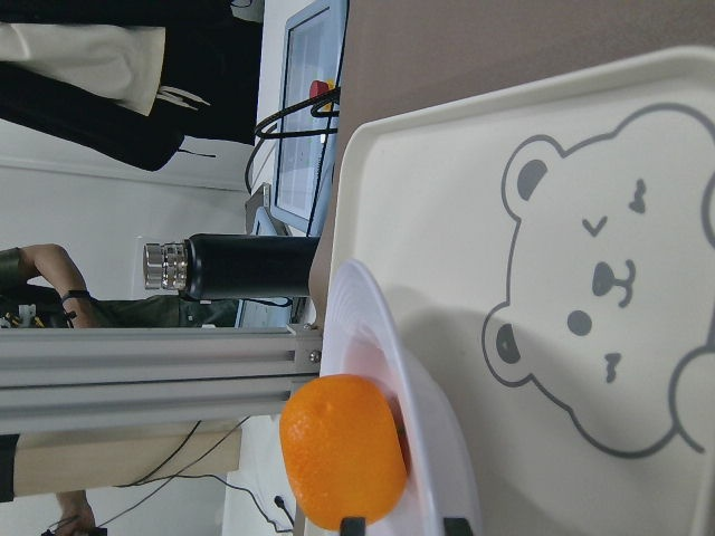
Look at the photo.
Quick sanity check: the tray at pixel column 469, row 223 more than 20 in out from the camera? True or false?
False.
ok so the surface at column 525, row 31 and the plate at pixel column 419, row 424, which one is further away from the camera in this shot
The surface at column 525, row 31 is deeper.
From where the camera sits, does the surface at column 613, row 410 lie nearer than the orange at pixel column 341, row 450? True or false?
True.
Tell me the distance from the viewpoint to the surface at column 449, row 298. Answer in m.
0.259 m.
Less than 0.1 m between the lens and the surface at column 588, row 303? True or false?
False.
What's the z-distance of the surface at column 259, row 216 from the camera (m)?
The surface at column 259, row 216 sits about 0.869 m away.
